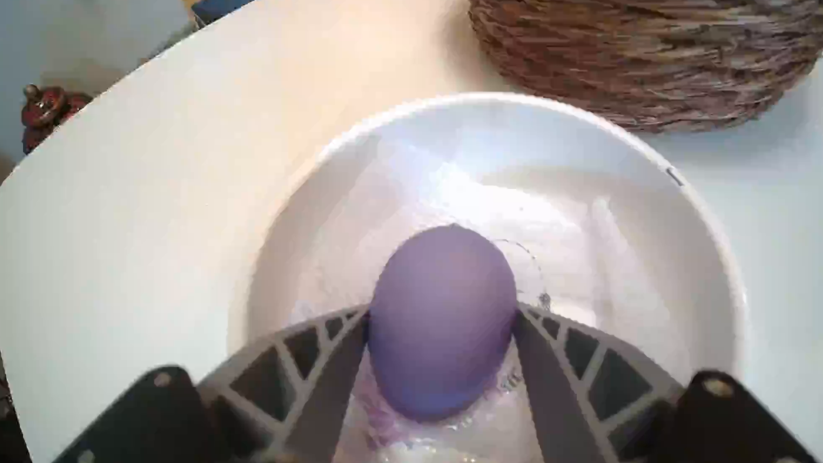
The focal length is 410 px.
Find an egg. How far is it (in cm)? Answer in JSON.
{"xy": [444, 301], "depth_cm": 10.0}
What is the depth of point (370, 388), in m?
0.125
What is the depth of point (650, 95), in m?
0.173
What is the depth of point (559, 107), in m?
0.137
